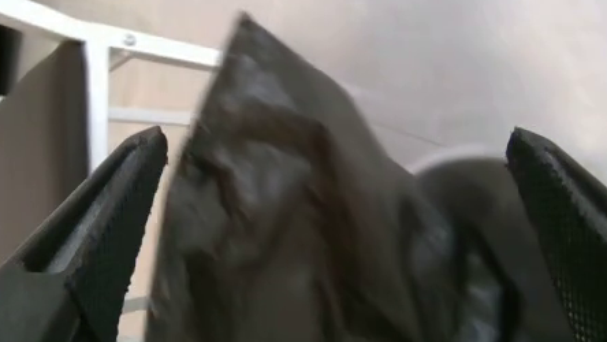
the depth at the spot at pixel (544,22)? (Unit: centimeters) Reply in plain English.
From the viewpoint of this photo, the spot at pixel (544,22) is 52.9 centimeters away.

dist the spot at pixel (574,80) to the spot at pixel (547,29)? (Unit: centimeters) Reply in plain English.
distance from the spot at pixel (574,80) to the spot at pixel (547,29) is roughly 7.2 centimeters

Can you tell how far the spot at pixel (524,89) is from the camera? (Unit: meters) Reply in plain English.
The range from the camera to the spot at pixel (524,89) is 0.546 meters.

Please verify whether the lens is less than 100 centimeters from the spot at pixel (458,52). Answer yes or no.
yes

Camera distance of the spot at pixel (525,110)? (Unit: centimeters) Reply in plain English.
Seen from the camera, the spot at pixel (525,110) lies at a depth of 54.5 centimeters.

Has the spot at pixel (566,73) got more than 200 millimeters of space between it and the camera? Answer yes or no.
yes

